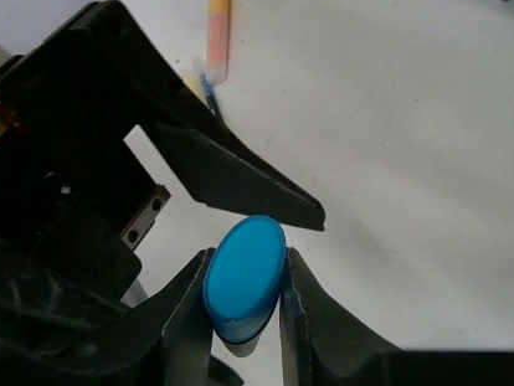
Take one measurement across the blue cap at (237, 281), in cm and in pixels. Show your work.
Real span ≈ 1.6 cm
Endpoints: (207, 271), (278, 295)
Span in the image = √((278 - 207)² + (295 - 271)²) = 75 px
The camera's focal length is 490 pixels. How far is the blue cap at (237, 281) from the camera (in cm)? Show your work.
Depth = focal length · real span / span in the image = 490 · 1.6 / 75 = 10.5 cm
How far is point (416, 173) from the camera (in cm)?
33.3
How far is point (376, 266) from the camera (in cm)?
33.6
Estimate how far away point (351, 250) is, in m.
0.35
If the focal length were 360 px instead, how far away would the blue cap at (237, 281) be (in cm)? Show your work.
Depth = focal length · real span / span in the image = 360 · 1.6 / 75 = 7.7 cm
